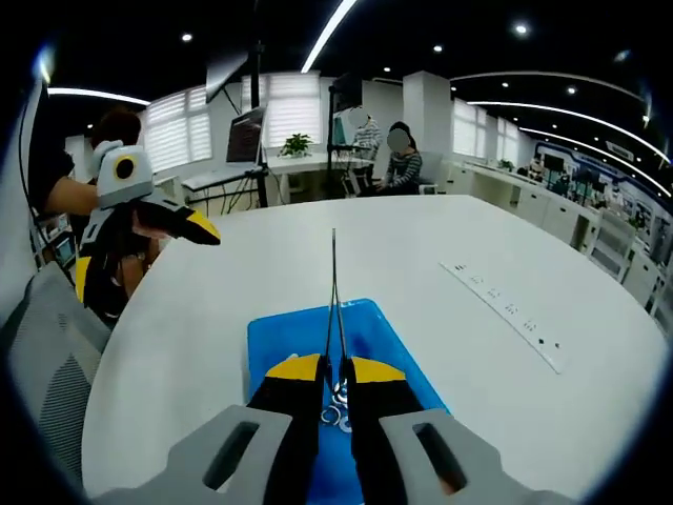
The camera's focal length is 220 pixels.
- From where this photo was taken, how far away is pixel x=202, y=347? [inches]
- Approximately 8.1 inches.
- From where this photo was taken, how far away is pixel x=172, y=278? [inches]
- Approximately 12.8 inches.
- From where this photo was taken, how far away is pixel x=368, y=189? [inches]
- Approximately 85.7 inches.
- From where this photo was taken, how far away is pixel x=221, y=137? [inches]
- Approximately 132.3 inches.
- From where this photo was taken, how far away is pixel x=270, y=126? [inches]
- Approximately 139.5 inches.
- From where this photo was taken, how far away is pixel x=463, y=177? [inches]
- Approximately 101.7 inches.
